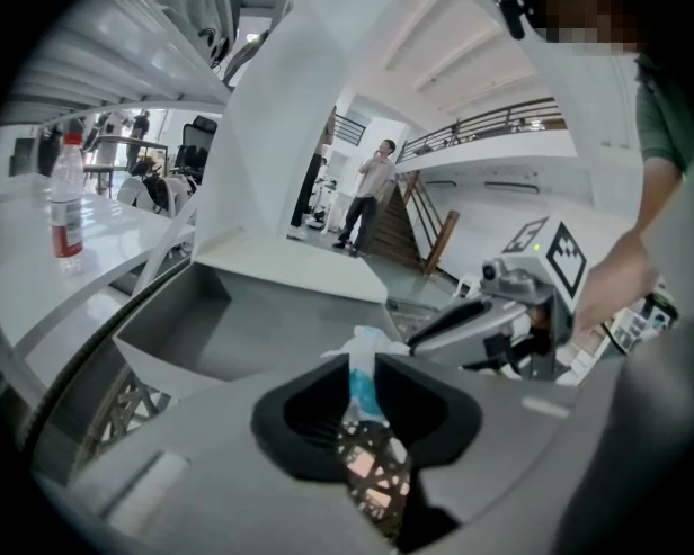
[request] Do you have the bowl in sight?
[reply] no
[request] Can you tell how far the grey box at (248, 324) is from the camera? Reply in plain English. Answer "can't see it" if you can't see it.
[reply] 0.179 meters or so.
